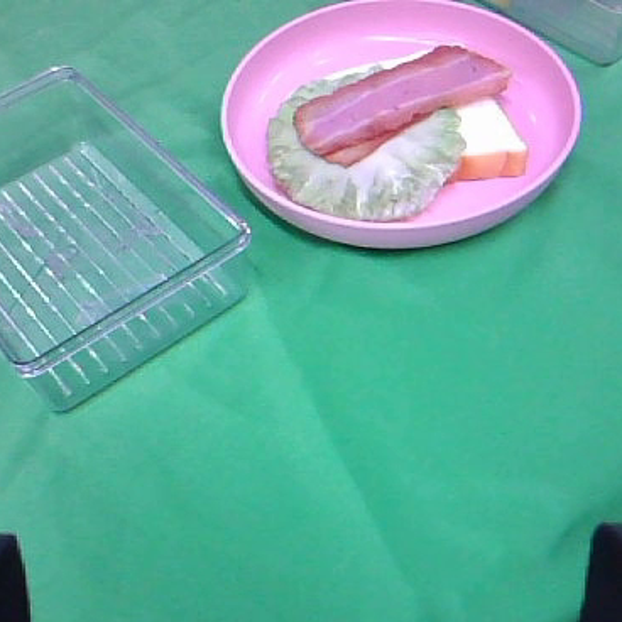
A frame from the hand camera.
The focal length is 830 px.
* **forward gap from the fingertips along the tool axis to the bacon strip at (x=371, y=109):** 16.0 inches
* **the bacon strip at (x=371, y=109) side relative to gripper (left/right):** Right
* **the bacon strip at (x=371, y=109) up/down from approach axis (gripper frame):** 1.6 inches up
